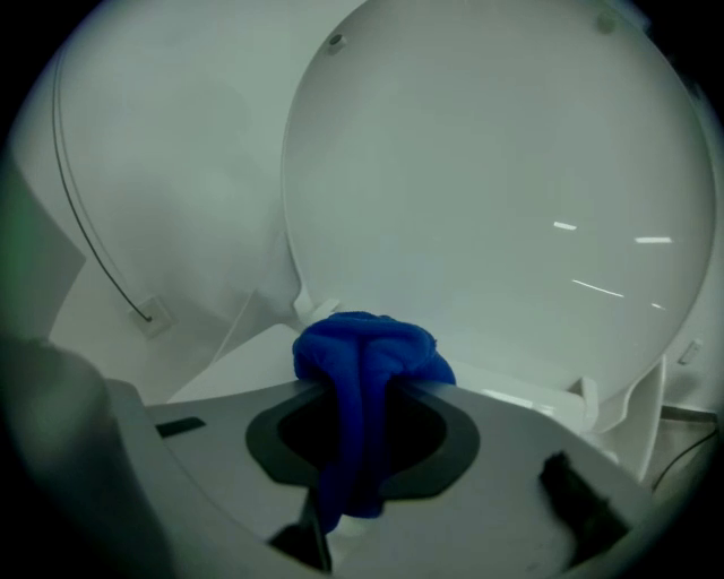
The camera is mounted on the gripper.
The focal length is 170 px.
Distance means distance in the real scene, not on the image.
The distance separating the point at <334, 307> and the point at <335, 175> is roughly 12.4 cm.
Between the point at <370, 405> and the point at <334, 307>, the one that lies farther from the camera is the point at <334, 307>.
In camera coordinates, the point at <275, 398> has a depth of 6.3 cm.
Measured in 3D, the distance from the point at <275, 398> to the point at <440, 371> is 9.3 cm.
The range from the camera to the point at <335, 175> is 13.4 cm.
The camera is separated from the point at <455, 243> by 10.4 cm.
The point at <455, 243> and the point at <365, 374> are 9.8 cm apart.
